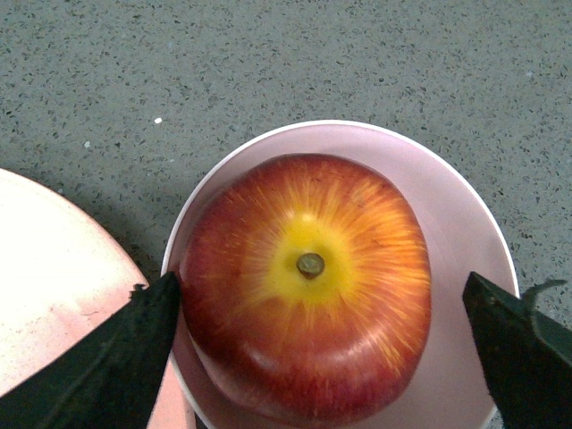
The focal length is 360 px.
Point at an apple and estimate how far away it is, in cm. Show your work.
Pixel: (305, 276)
Opposite edges: (182, 306), (429, 276)
Size in pixels = √((429 − 182)² + (306 − 276)²) = 249 px
Real size ≈ 6.5 cm
Depth = focal length × real size ÷ size in pixels = 360 × 6.5 ÷ 249 = 9.4 cm
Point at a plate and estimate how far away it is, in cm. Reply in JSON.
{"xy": [68, 276], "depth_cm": 14.0}
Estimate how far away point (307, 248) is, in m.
0.090
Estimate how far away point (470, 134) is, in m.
0.191
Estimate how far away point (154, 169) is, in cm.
16.6
